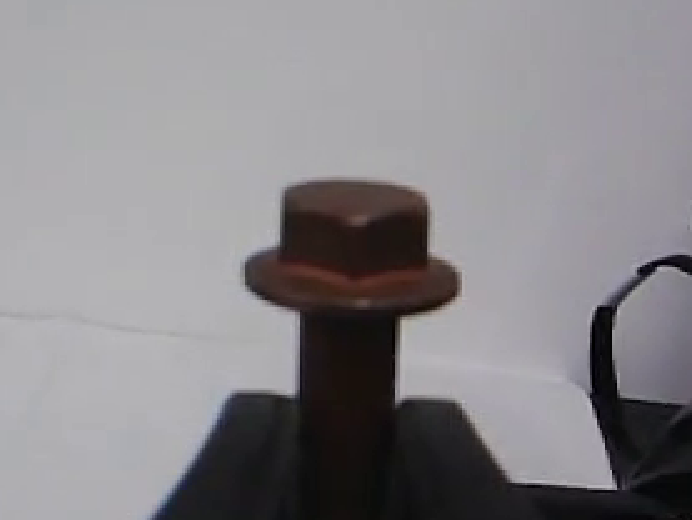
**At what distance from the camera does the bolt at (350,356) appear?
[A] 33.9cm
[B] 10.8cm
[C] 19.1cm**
B

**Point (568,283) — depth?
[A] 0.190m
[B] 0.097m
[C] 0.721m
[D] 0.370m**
C

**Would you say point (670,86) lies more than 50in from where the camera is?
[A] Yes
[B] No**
B

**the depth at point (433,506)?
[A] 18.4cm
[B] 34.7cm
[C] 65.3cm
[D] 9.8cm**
D

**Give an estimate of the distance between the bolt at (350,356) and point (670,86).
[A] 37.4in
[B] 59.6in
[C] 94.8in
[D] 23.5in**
D

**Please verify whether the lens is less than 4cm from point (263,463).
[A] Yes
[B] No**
B

